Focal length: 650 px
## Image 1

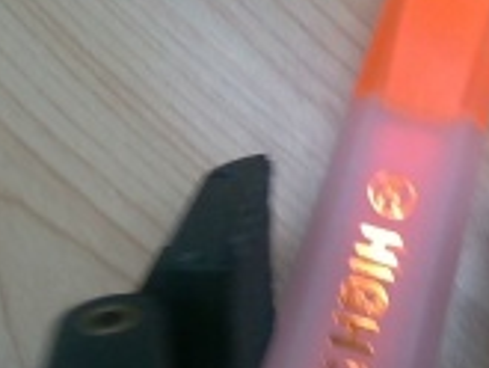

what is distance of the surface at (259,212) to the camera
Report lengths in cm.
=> Approx. 8.2 cm.
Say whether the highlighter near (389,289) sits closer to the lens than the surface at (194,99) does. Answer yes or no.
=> Yes.
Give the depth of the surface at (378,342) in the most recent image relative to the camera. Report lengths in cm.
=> Approx. 9.1 cm.
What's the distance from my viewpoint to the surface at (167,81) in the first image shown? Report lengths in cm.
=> Approx. 13.0 cm.
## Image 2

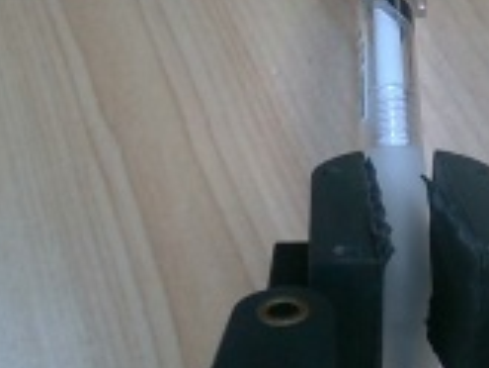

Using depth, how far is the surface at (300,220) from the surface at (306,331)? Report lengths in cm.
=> Approx. 8.5 cm.
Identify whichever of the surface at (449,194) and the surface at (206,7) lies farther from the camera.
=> The surface at (206,7).
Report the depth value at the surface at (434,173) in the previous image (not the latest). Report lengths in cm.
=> Approx. 10.0 cm.
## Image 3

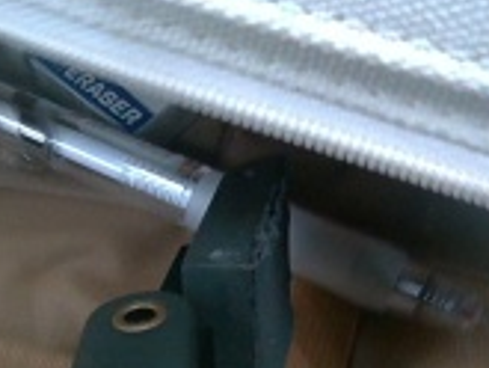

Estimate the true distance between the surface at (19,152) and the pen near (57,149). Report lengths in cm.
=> Approx. 1.1 cm.
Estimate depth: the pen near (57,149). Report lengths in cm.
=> Approx. 11.1 cm.
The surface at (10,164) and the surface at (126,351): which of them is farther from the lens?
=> The surface at (10,164).
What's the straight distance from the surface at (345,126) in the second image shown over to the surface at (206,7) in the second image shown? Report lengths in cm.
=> Approx. 5.5 cm.
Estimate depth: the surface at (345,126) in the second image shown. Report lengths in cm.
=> Approx. 16.0 cm.
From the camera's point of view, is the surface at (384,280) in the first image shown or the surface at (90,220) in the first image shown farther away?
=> The surface at (90,220) in the first image shown.
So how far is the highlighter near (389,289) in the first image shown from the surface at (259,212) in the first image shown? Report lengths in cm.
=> Approx. 2.6 cm.
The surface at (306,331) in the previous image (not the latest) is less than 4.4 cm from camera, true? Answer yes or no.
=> No.
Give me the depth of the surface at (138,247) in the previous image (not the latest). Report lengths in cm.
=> Approx. 15.5 cm.
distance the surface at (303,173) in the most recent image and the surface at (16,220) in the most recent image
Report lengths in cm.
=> Approx. 5.1 cm.
